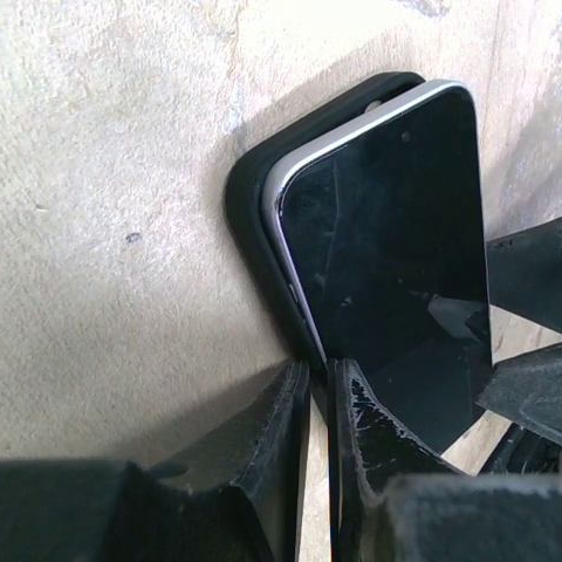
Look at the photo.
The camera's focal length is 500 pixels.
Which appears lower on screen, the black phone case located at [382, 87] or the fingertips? the fingertips
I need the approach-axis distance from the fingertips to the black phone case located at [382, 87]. ~5.6 centimeters
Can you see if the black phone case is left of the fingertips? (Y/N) N
